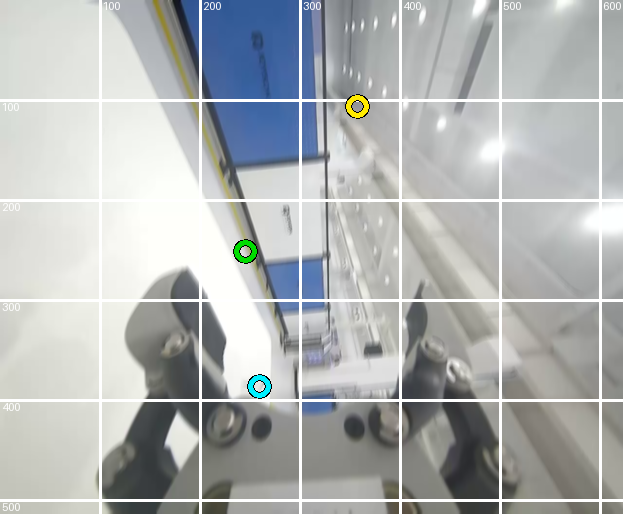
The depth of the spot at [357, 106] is 8.00 meters.
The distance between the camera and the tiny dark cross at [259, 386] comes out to 0.74 meters.
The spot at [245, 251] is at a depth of 2.63 meters.
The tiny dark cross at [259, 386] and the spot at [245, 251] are 2.08 meters apart.
